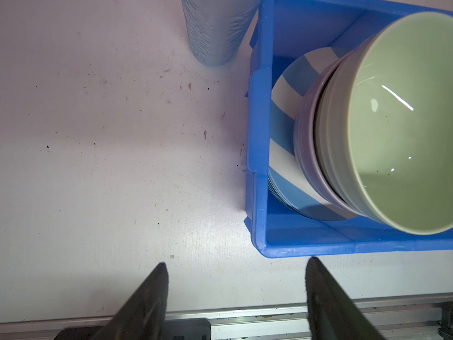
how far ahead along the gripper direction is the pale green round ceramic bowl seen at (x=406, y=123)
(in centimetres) 12.8 cm
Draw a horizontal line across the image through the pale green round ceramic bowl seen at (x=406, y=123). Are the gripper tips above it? no
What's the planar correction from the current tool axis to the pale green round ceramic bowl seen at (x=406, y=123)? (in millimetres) right: 187 mm / up: 38 mm
